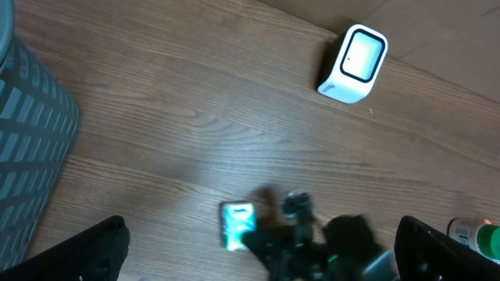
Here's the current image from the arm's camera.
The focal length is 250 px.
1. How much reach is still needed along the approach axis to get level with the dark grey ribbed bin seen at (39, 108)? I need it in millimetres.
164
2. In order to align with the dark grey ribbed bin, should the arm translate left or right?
left
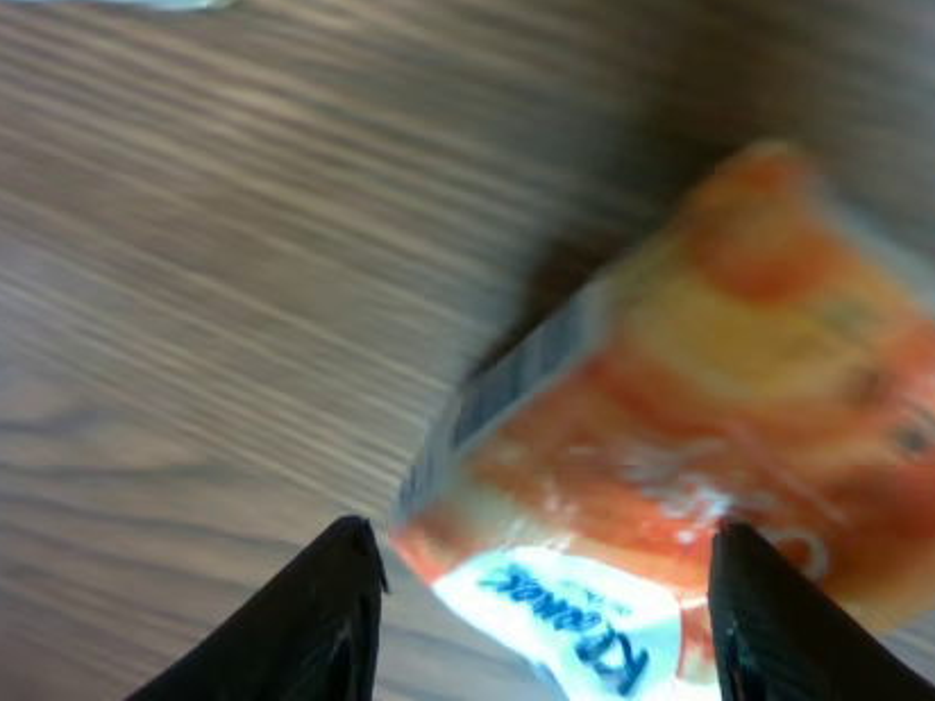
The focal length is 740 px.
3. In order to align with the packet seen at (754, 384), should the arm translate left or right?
right
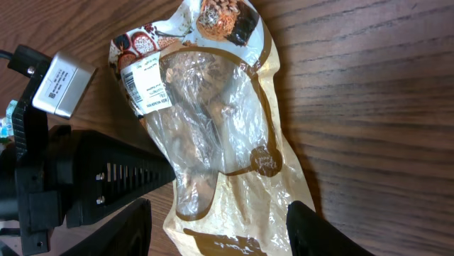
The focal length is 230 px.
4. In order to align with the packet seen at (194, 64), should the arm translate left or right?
left
